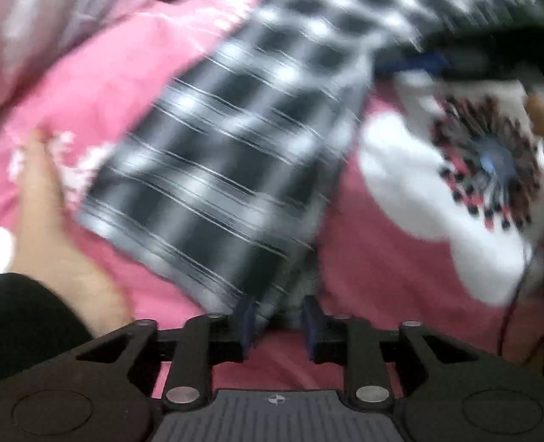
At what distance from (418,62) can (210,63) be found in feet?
0.561

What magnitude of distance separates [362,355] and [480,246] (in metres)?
0.189

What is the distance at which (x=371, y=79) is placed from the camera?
23.1cm

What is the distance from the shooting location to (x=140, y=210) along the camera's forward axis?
227 mm

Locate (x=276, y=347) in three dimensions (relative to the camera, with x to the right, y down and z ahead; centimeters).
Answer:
(0.3, 8.4, 20.0)

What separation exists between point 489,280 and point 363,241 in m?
0.109

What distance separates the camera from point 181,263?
0.703 feet

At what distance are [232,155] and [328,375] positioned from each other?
0.551 ft

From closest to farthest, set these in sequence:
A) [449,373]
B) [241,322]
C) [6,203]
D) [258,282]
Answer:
[449,373]
[241,322]
[258,282]
[6,203]

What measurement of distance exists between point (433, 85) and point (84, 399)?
0.306 metres

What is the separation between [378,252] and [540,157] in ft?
0.657

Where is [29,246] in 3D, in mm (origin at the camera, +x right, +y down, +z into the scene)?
(-189, 19, 195)

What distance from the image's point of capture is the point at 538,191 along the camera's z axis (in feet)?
0.698

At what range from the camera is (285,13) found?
0.262 meters

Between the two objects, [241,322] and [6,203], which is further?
[6,203]

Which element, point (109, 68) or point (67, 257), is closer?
point (67, 257)

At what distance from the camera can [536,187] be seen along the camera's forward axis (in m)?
0.214

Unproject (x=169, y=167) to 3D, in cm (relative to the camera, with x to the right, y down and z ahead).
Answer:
(-7.8, -4.1, 23.3)

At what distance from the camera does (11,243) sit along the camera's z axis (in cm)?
23.5

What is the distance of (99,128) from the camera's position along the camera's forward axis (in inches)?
10.01

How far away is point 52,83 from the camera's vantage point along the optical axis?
0.281m

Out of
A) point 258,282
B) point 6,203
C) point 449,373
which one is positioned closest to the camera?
point 449,373

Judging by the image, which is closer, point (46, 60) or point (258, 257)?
point (258, 257)
